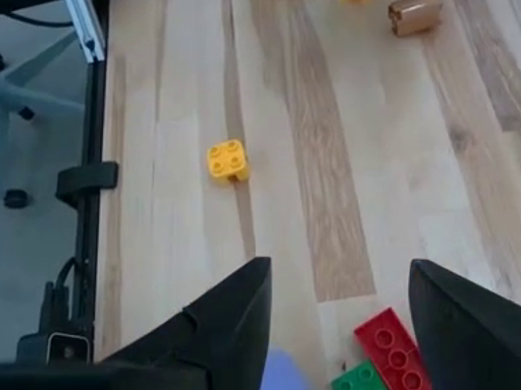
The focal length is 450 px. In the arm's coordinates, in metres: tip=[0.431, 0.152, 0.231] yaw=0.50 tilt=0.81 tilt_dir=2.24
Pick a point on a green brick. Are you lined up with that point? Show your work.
Green brick: at (359, 387)
Going straight down, the gripper lands at: (369, 358)
Error right in the image ~ -0.009 m
Error up in the image ~ -0.018 m
Image right, in the arm's axes = (cos(yaw), sin(yaw)) = (cos(0.50), sin(0.50)) = (0.878, 0.479)
Image up, in the arm's axes = (-sin(yaw), cos(yaw)) = (-0.479, 0.878)
Move = error right * image right + error up * image up = -0.009 * (0.878, 0.479) + (-0.018) * (-0.479, 0.878) = (0.001, -0.020) m
Target = tip + move = (0.431, 0.152) + (0.001, -0.020) = (0.432, 0.132) m
Length of the move = sqrt(0.001**2 + (-0.020)**2) = 0.02002 m
Lined up (within 0.02 m)? 0.02002 >= 0.02, so no
